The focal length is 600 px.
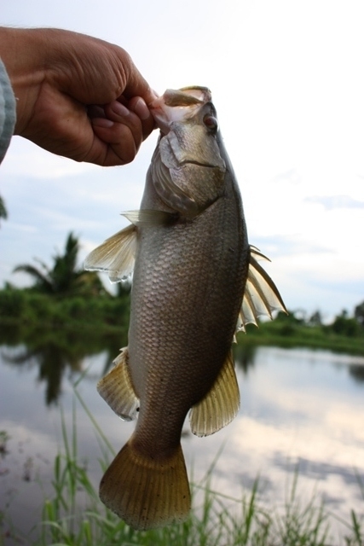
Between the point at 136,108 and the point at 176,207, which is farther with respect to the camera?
the point at 136,108

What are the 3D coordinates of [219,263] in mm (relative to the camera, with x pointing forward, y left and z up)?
(1938, -121, 32)

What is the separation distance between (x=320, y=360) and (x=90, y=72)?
4049cm

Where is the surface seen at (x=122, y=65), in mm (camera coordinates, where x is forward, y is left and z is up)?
(2418, 240, 836)

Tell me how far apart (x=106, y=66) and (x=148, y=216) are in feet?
2.43

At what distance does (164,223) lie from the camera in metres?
1.99

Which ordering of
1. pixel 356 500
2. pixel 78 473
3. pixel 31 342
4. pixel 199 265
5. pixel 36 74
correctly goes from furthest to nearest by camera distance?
1. pixel 31 342
2. pixel 356 500
3. pixel 78 473
4. pixel 36 74
5. pixel 199 265

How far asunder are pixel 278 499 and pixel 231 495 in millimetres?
673

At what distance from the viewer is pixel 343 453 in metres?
12.8

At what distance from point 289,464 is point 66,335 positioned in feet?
71.5

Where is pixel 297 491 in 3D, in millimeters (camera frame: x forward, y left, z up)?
(9055, -1749, -3300)

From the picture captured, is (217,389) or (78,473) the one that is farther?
(78,473)

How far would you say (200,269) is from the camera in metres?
1.93

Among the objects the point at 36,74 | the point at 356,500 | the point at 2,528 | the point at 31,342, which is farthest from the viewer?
the point at 31,342

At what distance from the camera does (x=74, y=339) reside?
2973 centimetres

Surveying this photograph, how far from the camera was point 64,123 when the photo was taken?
249 cm

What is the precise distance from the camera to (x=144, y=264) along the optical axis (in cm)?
199

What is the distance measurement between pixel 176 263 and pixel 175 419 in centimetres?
54

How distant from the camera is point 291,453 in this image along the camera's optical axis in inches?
487

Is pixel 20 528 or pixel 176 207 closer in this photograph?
pixel 176 207

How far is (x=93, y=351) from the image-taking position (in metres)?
25.2

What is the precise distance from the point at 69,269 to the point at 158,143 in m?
33.8

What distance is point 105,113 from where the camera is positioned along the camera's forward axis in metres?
2.61
